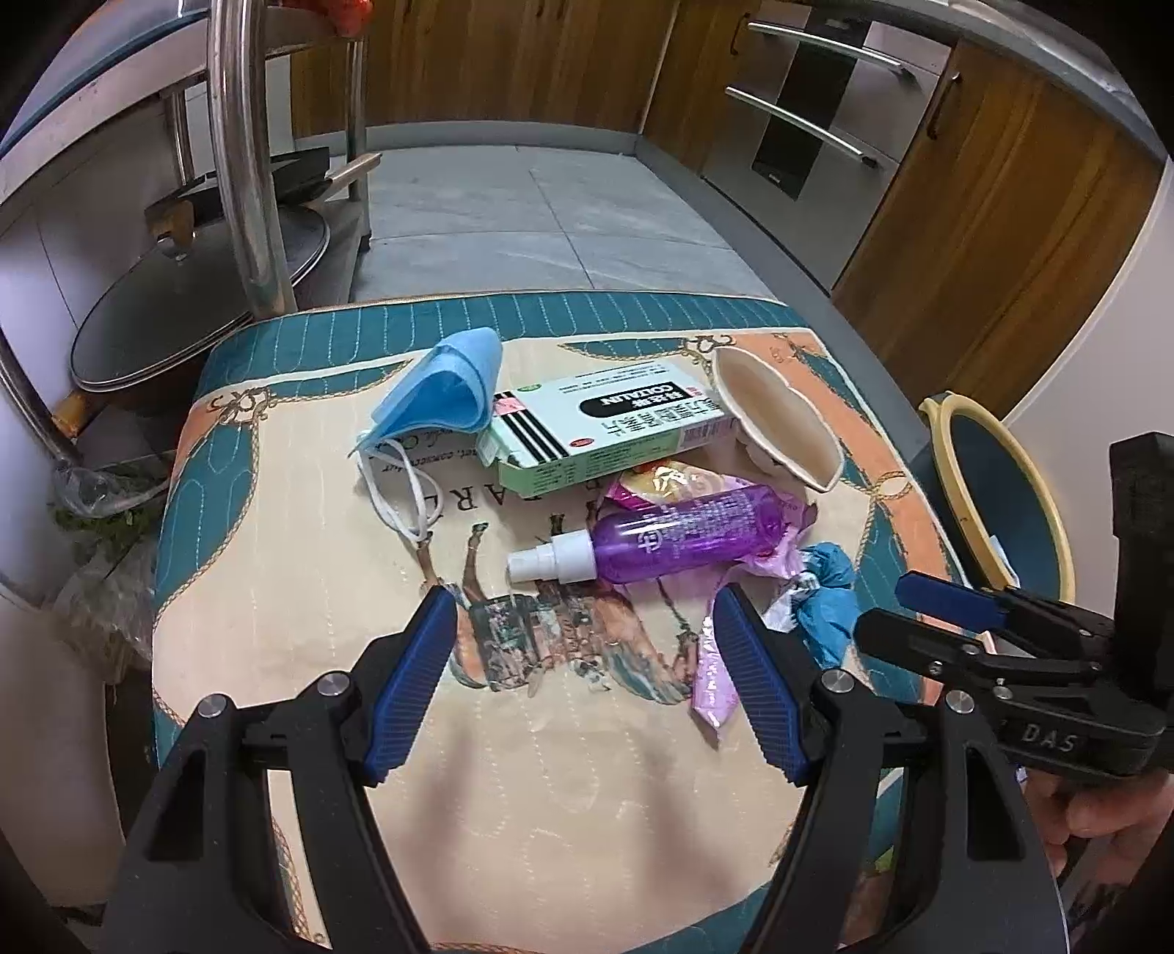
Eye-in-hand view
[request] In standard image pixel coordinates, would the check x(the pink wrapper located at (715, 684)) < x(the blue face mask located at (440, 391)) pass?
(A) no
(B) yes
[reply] (A) no
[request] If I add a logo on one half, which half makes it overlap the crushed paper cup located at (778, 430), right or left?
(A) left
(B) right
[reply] (B) right
